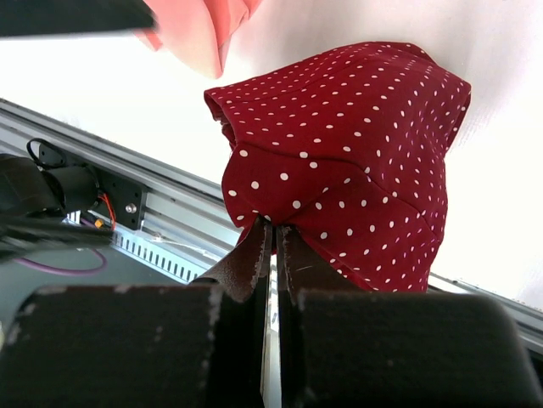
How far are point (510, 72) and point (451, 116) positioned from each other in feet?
0.327

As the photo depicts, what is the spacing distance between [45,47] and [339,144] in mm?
539

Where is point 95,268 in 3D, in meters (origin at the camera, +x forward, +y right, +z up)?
(0.523, -0.288, -0.112)

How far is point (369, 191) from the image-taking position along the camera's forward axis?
0.155m

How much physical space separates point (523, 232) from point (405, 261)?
21.1 centimetres

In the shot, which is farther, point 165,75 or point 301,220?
point 165,75

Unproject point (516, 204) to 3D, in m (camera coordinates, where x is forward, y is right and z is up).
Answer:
(0.317, 0.233, -0.006)

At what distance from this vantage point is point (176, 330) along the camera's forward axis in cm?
3.4

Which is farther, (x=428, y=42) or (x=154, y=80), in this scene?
(x=154, y=80)

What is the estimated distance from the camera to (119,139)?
469 mm

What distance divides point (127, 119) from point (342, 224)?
0.408m

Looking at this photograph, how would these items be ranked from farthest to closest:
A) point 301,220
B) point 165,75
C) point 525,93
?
point 165,75 → point 525,93 → point 301,220

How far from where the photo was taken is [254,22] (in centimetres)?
38.2

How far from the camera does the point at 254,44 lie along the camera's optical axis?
38.6 cm

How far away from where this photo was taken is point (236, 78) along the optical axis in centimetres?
40.0

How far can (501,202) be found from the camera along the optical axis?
0.321 meters

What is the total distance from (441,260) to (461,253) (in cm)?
2.1

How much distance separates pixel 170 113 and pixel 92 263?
27.8cm

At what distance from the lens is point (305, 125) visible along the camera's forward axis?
15.7 cm

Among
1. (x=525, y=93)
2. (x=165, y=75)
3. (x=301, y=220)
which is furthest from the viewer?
(x=165, y=75)

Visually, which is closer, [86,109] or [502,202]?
[502,202]

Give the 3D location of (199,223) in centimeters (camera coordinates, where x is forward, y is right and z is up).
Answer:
(44.7, -10.2, -3.3)

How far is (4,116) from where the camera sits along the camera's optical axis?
0.532m
